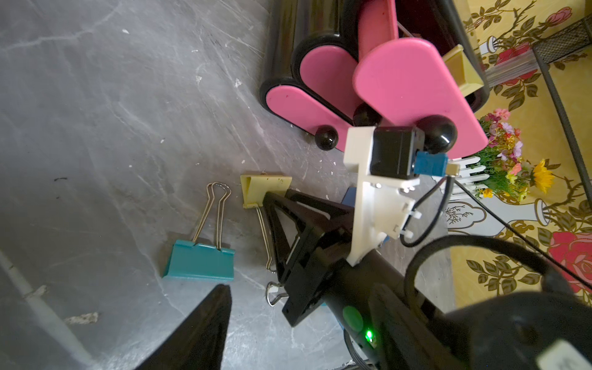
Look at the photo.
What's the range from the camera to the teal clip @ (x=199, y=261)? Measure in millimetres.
167mm.
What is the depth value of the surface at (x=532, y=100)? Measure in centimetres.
61.1cm.
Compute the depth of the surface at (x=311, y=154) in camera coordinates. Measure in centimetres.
29.5cm.
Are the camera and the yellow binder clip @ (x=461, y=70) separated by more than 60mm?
Yes.
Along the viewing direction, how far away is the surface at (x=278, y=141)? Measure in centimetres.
26.0cm.
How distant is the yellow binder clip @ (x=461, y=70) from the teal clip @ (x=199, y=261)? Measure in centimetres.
23.6cm.
